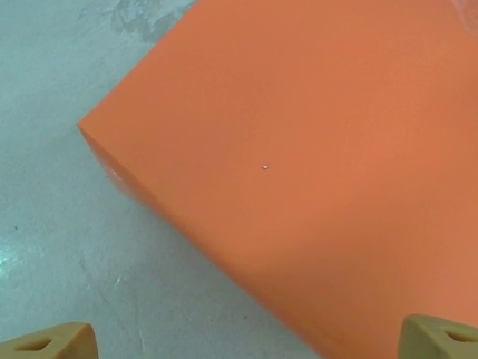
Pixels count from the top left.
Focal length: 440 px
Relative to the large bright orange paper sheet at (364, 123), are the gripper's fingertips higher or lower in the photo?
Lower.
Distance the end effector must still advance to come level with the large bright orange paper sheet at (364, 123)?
About 80 millimeters.
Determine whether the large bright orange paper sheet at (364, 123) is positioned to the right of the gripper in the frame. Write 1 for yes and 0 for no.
1
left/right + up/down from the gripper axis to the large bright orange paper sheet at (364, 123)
43 millimeters to the right and 22 millimeters up.
